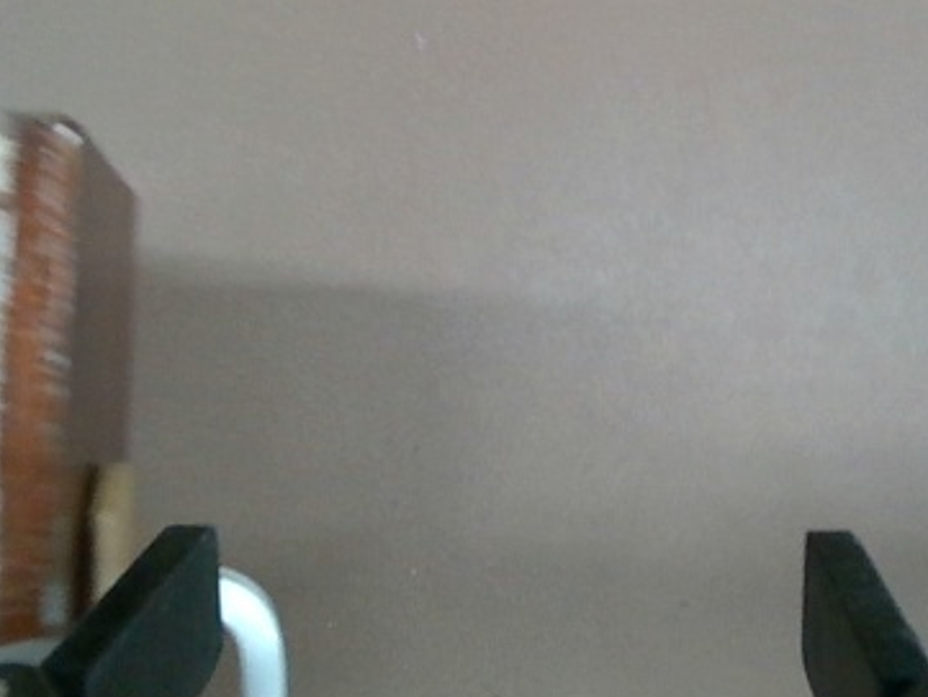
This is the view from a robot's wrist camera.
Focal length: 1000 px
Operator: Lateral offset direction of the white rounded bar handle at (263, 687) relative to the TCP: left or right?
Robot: left
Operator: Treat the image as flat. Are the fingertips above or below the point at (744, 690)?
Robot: above
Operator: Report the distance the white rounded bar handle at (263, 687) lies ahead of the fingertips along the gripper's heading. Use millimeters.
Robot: 149 millimeters
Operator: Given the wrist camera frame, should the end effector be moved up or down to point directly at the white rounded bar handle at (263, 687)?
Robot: down
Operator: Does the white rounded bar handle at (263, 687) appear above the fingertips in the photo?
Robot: no
